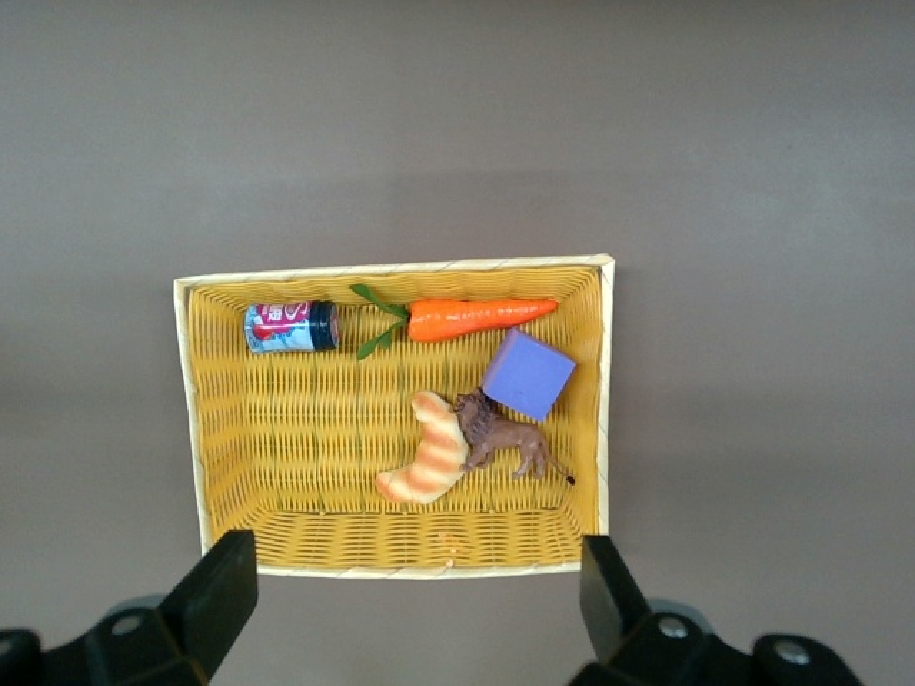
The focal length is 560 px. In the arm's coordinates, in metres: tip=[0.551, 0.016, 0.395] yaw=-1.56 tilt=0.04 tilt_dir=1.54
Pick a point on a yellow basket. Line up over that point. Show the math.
Yellow basket: pixel (193, 429)
Going straight down, the gripper lands at: (463, 360)
Error right in the picture ≈ -0.251 m
Error up in the picture ≈ -0.055 m
Picture right, in the arm's axes = (cos(yaw), sin(yaw)) = (cos(-1.56), sin(-1.56)) = (0.011, -1.000)
Picture up, in the arm's axes = (-sin(yaw), cos(yaw)) = (1.000, 0.011)
Move = error right × picture right + error up × picture up = -0.251 × (0.011, -1.000) + (-0.055) × (1.000, 0.011) = (-0.058, 0.250) m
New position = tip + move = (0.551, 0.016) + (-0.058, 0.250) = (0.493, 0.266) m
Length of the move = √((-0.058)² + 0.250²) = 0.257 m
Lined up before the move (within 0.02 m)? 0.257 ≥ 0.02, so no
